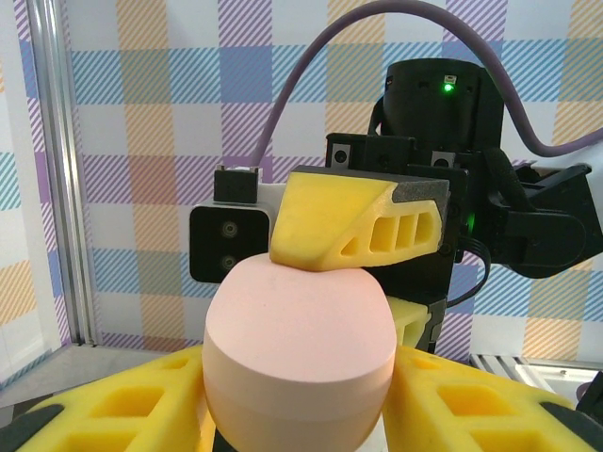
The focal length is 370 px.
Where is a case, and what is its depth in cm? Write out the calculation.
Location: (300, 349)
Edge pixels: (202, 352), (395, 352)
Size in the image = 395 − 202 = 193 px
Real size ≈ 3.7 cm
Distance = focal length × real size ÷ size in the image = 370 × 3.7 ÷ 193 = 7.1 cm
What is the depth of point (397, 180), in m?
0.112
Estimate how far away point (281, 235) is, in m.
0.097
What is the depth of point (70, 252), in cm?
68.3
